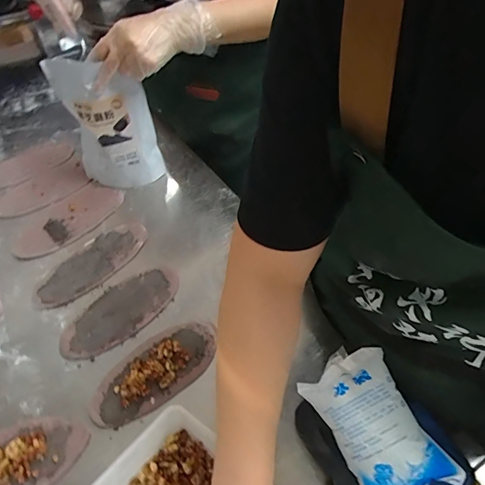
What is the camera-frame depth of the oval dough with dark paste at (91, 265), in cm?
65.3
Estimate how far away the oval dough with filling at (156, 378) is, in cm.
52.8
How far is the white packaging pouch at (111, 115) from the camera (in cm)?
69.7
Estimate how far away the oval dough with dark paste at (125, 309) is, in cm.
59.1
